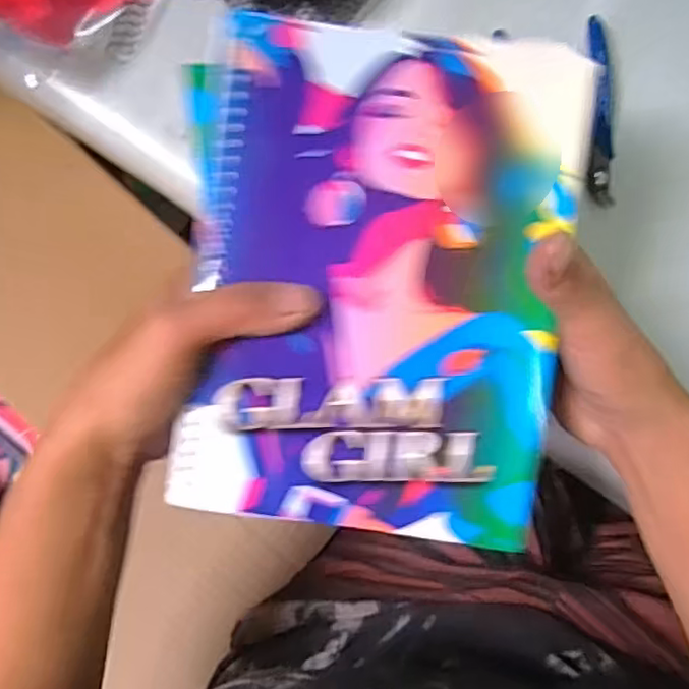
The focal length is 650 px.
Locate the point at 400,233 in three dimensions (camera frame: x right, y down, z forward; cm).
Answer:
(2.3, -4.5, 26.3)

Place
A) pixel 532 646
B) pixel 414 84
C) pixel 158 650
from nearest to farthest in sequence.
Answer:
pixel 414 84 < pixel 532 646 < pixel 158 650

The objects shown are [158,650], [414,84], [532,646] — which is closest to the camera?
[414,84]

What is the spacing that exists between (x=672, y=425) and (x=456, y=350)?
93 mm

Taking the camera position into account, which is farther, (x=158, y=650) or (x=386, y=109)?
(x=158, y=650)

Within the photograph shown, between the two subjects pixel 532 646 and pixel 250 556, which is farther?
pixel 250 556

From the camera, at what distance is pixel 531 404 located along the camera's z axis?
26.2 cm

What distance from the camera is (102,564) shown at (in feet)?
0.93

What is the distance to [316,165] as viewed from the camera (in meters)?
0.26

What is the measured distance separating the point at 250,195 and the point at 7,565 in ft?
0.60

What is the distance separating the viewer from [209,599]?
47.2 centimetres

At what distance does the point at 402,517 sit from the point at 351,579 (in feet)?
0.66

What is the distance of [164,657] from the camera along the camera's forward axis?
0.46 m

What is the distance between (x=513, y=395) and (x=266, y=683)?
162mm

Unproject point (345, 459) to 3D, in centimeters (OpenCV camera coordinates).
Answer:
(0.0, 4.8, 27.0)

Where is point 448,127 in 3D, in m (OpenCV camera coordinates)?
(0.042, -0.087, 0.261)

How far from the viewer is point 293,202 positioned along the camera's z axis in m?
0.26

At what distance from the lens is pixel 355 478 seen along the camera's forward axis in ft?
0.89

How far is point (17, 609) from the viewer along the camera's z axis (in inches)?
10.75

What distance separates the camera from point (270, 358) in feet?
0.88

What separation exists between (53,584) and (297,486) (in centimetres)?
11.2

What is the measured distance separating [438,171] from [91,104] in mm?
230

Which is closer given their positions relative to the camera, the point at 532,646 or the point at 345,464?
the point at 345,464
